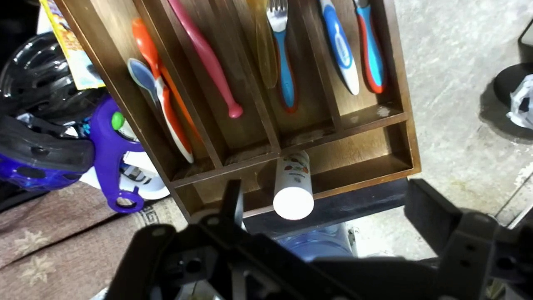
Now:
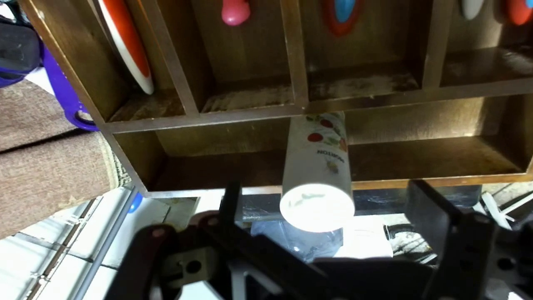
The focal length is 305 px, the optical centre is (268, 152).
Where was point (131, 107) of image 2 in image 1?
[182, 172]
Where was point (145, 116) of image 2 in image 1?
[193, 174]
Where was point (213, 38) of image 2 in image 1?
[225, 125]
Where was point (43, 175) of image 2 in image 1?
[92, 256]
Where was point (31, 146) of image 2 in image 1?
[82, 232]
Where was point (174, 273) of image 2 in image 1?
on the gripper
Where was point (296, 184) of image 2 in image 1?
[279, 191]
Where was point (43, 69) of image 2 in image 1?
[93, 169]
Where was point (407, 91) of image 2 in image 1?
[329, 134]
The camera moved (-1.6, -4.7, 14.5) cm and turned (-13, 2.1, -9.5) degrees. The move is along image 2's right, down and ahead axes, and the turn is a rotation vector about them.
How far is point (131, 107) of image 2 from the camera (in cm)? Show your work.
Same point in image 1: (182, 172)
Lens distortion: small
Corrected for the turn = (182, 172) rotated by (13, -2.1, 9.5) degrees = (172, 87)
Disparity in x = 172 - 131 = 41 px
Pixels from centre = 172 - 268 = -96 px
Depth = (focal length × move right - pixels from centre × move ahead) / disparity = (305 × (-1.6) - (-96) × 14.5) / 41 = (-488 - (-1392)) / 41 = 904 / 41 = 22.0 cm
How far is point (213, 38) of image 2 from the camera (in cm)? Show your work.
Same point in image 1: (225, 125)
Lens distortion: small
Corrected for the turn = (225, 125) rotated by (13, -2.1, 9.5) degrees = (222, 44)
Disparity in x = 222 - 213 = 9 px, too small to triangulate
Depth by eye ≈ 20.3 cm
